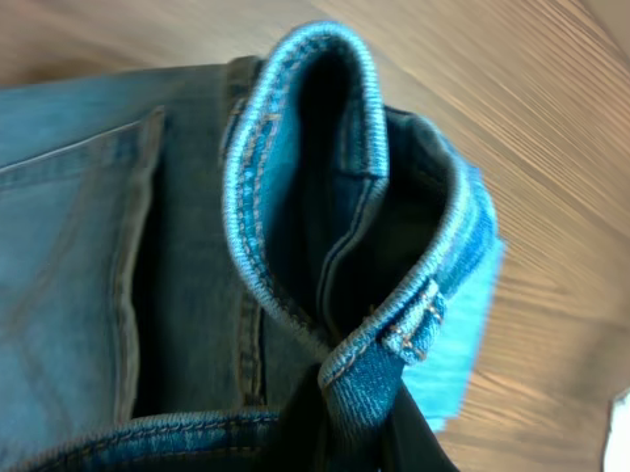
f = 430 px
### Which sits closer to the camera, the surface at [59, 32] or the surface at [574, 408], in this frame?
The surface at [59, 32]

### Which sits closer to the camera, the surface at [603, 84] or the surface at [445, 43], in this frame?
The surface at [445, 43]

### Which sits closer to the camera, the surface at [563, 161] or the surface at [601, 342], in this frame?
The surface at [563, 161]

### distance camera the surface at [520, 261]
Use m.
0.429 meters

